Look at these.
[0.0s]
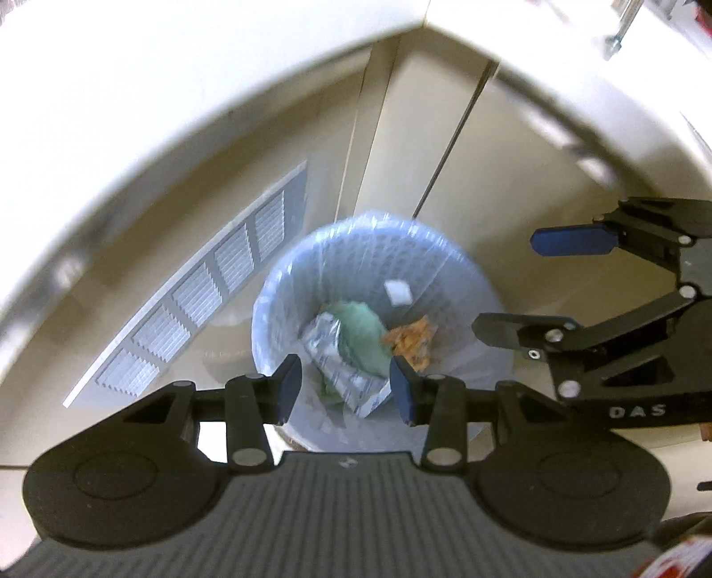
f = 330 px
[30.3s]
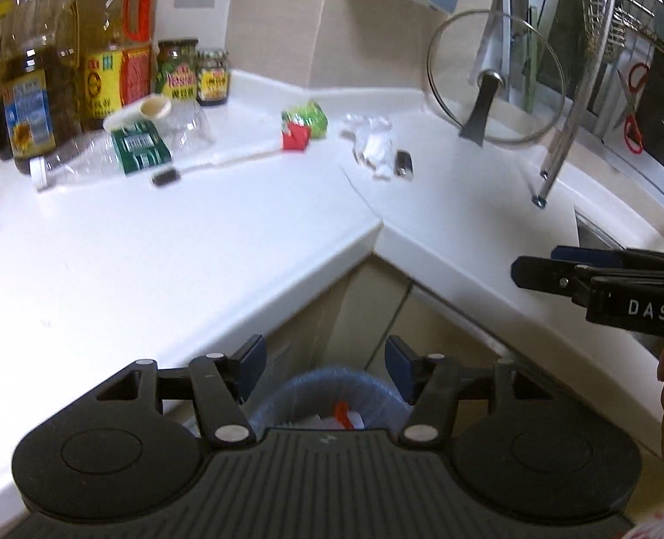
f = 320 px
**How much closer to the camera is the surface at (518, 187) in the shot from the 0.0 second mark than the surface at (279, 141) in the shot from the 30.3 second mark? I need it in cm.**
12.3 cm.

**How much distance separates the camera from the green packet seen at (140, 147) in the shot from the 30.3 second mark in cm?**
28.9 cm.

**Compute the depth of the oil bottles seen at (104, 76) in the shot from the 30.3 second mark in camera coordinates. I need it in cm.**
30.3 cm.

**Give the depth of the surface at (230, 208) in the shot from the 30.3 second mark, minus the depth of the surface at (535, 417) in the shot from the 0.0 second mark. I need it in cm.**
19.5 cm.

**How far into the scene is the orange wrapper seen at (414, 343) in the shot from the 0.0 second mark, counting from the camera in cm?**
40.2 cm.

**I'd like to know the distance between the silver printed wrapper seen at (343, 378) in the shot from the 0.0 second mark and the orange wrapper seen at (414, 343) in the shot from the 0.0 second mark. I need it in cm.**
10.0 cm.

